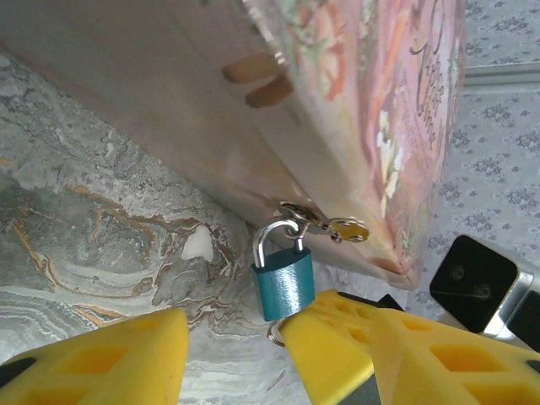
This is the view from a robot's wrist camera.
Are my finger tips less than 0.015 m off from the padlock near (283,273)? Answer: no
